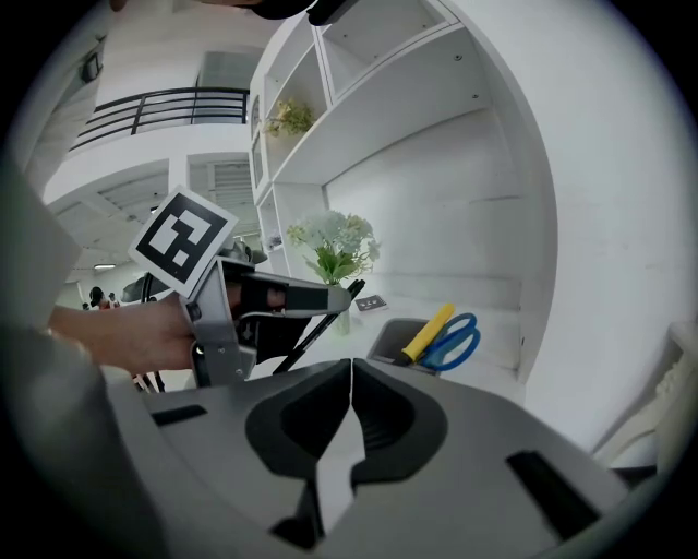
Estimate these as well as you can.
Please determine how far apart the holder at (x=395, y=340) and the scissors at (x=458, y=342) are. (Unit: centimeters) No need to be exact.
10 cm
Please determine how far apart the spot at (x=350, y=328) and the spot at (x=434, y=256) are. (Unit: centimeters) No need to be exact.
31 cm
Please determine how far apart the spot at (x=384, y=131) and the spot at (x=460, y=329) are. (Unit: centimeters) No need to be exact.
50 cm
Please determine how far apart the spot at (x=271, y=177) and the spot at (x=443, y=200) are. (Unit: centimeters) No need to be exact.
61 cm
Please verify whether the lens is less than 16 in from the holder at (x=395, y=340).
yep
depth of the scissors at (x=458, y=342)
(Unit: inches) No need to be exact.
6 in
